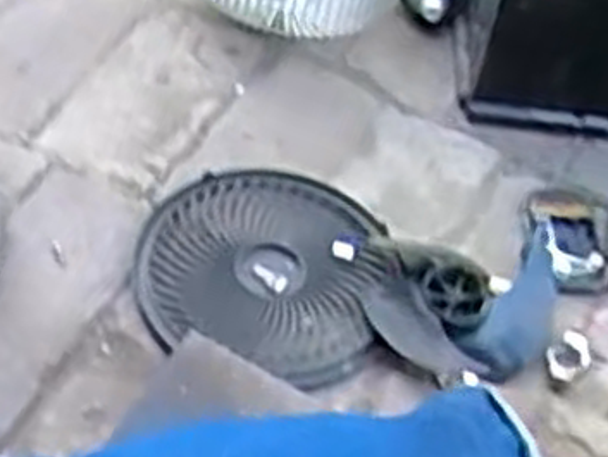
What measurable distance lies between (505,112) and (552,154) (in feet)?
0.18

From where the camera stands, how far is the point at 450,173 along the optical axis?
41.09 inches

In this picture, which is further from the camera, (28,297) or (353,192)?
(353,192)

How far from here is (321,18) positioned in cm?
109.1

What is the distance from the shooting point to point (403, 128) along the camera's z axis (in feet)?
3.52

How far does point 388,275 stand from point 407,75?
246 mm

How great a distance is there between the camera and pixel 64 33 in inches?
44.48

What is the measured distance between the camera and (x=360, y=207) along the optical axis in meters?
0.99

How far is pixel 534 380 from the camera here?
2.972 ft

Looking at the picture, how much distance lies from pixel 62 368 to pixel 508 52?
0.47 m

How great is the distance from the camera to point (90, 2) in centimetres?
115.7

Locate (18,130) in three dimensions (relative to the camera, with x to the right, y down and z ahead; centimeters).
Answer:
(-24.7, -8.5, 103.4)

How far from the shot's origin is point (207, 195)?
98.2cm

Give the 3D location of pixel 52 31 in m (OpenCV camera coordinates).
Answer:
(-0.237, -0.185, 1.131)

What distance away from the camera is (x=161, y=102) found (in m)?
1.07

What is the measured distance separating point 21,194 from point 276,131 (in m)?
0.23

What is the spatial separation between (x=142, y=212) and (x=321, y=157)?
164mm

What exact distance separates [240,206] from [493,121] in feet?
0.81

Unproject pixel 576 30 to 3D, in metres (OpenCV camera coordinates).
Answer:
(0.223, -0.163, 1.002)
